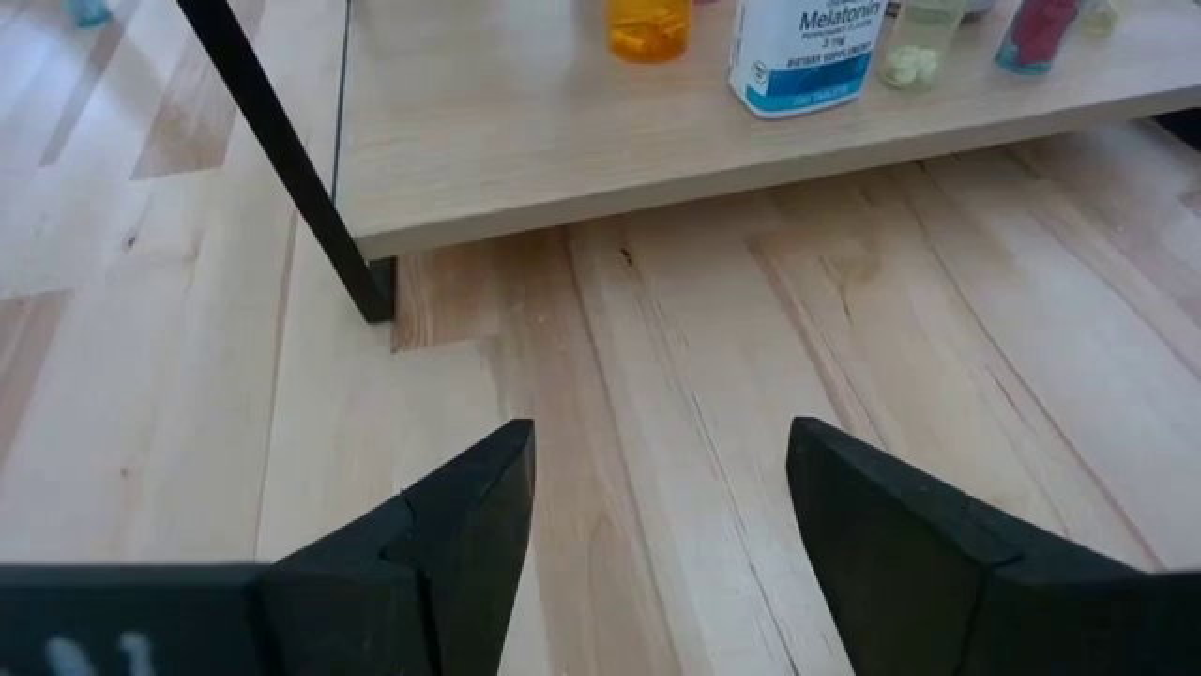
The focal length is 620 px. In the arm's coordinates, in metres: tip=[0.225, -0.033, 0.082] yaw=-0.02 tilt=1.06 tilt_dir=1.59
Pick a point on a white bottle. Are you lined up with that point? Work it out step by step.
White bottle: at (802, 46)
Where the gripper would land if lowered vertically: (669, 608)
Error right in the picture: about 0.055 m
Error up in the picture: about 0.165 m
Picture right, in the arm's axes = (cos(yaw), sin(yaw)) = (cos(-0.02), sin(-0.02)) = (1.000, -0.020)
Picture up, in the arm's axes = (-sin(yaw), cos(yaw)) = (0.020, 1.000)
Move = error right * picture right + error up * picture up = 0.055 * (1.000, -0.020) + 0.165 * (0.020, 1.000) = (0.058, 0.164) m
Goal = tip + move = (0.225, -0.033) + (0.058, 0.164) = (0.283, 0.131) m
Distance to move = sqrt(0.058^2 + 0.164^2) = 0.174 m
Lined up (within 0.02 m)? 0.174 >= 0.02, so no
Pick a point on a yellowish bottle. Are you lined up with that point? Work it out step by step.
Yellowish bottle: at (657, 29)
Where the gripper would land if lowered vertically: (669, 608)
Error right in the picture: about 0.005 m
Error up in the picture: about 0.222 m
Picture right, in the arm's axes = (cos(yaw), sin(yaw)) = (cos(-0.02), sin(-0.02)) = (1.000, -0.020)
Picture up, in the arm's axes = (-sin(yaw), cos(yaw)) = (0.020, 1.000)
Move = error right * picture right + error up * picture up = 0.005 * (1.000, -0.020) + 0.222 * (0.020, 1.000) = (0.009, 0.222) m
Goal = tip + move = (0.225, -0.033) + (0.009, 0.222) = (0.234, 0.189) m
Distance to move = sqrt(0.009^2 + 0.222^2) = 0.222 m
Lined up (within 0.02 m)? 0.222 >= 0.02, so no
